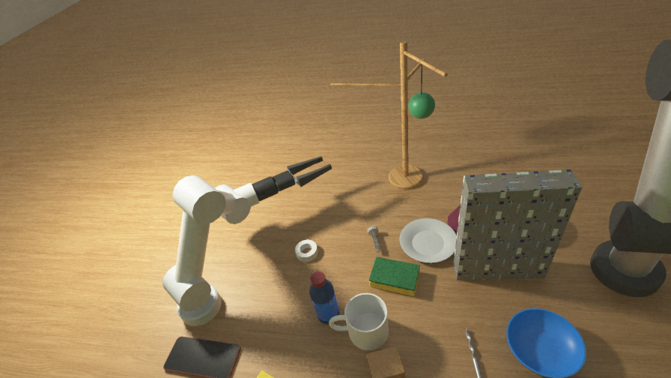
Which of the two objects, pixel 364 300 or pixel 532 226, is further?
pixel 364 300

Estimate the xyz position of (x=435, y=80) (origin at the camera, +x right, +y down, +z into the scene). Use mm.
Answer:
(404, -437, 1561)

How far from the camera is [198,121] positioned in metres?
1.579

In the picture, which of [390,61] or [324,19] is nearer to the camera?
[390,61]

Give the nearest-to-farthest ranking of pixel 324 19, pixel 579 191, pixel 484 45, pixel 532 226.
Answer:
pixel 579 191 < pixel 532 226 < pixel 484 45 < pixel 324 19

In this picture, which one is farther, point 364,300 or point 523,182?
point 364,300

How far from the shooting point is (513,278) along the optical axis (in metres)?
0.875

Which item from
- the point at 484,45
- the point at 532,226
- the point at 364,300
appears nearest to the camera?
the point at 532,226

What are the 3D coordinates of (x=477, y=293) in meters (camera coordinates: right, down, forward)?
(0.317, 0.233, 0.863)

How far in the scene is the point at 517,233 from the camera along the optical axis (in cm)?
77.0

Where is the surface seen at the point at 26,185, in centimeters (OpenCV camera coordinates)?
(-113.1, -1.2, 141.4)

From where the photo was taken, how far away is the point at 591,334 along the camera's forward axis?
0.767 metres

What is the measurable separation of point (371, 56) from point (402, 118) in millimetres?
893

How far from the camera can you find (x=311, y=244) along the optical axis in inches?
39.55

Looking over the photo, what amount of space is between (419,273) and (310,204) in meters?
0.390

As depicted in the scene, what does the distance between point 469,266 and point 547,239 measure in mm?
165

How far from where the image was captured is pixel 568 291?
0.838 m

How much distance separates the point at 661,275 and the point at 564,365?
29.8cm

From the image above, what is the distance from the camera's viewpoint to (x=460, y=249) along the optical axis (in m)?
0.816

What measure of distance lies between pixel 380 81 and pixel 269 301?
1058mm

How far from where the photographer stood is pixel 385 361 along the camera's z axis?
756 millimetres

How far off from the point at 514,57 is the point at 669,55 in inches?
41.65

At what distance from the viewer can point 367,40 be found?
6.363 ft
